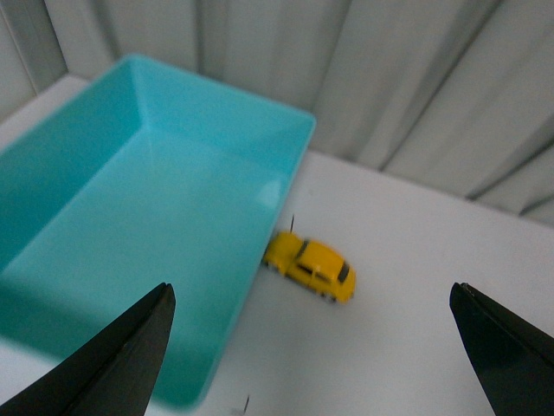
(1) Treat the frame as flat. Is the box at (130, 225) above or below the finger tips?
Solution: The box at (130, 225) appears above the finger tips in the frame.
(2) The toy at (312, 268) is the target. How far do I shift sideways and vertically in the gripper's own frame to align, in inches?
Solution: The in-plane displacement from the gripper axis to the toy at (312, 268) amounts to 1.1 in to the right and 6.1 in down.
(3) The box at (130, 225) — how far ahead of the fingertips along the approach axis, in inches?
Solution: Around 9.8 in to go.
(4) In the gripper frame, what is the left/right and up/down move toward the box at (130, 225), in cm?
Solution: It's 17.2 cm to the left and 13.5 cm down in the gripper's frame.
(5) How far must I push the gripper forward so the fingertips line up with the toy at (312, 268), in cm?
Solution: 20.0 cm more.
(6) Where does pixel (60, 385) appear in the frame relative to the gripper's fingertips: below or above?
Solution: Pixel (60, 385) appears below the gripper's fingertips in the frame.
